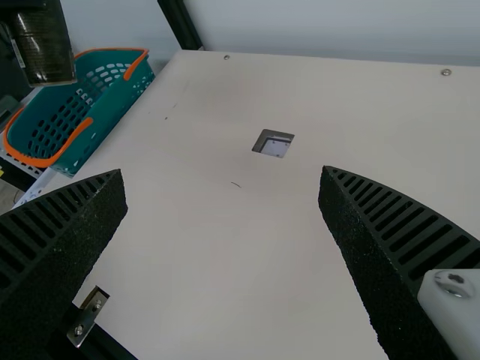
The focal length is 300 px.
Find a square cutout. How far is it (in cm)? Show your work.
Pixel: (272, 142)
Edge pixels: (258, 139), (289, 147)
Size in the image = √((289 − 258)² + (147 − 139)²) = 32 px
Real size ≈ 5.8 cm
Depth = focal length × real size ÷ size in the image = 300 × 5.8 ÷ 32 = 54.4 cm
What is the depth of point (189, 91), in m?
0.670
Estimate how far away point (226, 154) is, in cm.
53.4
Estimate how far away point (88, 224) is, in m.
0.092
